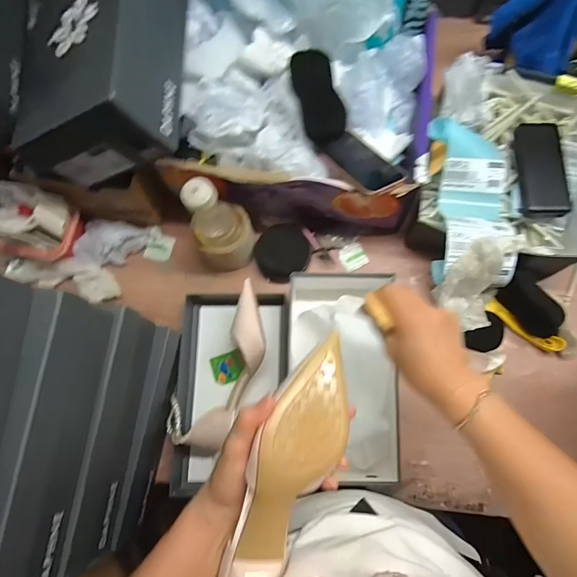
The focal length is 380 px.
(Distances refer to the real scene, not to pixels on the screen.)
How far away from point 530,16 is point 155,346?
757 millimetres

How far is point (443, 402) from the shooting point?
0.321 meters

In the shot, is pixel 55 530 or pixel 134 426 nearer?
pixel 55 530

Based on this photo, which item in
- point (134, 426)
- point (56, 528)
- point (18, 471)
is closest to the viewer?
point (18, 471)

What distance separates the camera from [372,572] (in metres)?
0.273

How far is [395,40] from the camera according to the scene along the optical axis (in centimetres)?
56.4

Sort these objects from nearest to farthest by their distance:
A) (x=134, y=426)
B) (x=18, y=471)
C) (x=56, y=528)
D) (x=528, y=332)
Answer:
(x=18, y=471) → (x=56, y=528) → (x=134, y=426) → (x=528, y=332)

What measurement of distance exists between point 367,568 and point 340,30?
65.6 cm

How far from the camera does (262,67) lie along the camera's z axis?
0.587 metres

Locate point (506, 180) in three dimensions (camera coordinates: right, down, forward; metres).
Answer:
(0.354, -0.173, 0.593)

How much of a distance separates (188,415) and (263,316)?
0.197m

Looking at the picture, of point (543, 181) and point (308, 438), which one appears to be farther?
point (543, 181)

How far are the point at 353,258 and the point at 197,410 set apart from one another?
358 mm

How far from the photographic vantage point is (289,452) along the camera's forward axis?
29.2cm

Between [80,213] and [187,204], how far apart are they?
0.861 feet

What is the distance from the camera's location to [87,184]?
585 mm

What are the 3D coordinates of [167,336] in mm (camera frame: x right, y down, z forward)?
(-169, 70, 549)

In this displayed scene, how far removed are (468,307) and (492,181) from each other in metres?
0.209

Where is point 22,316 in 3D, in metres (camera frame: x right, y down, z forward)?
(-0.233, 0.027, 0.358)

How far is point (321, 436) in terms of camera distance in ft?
0.994

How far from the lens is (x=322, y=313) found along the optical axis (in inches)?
21.52

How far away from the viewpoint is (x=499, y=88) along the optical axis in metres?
0.647

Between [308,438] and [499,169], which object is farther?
[499,169]
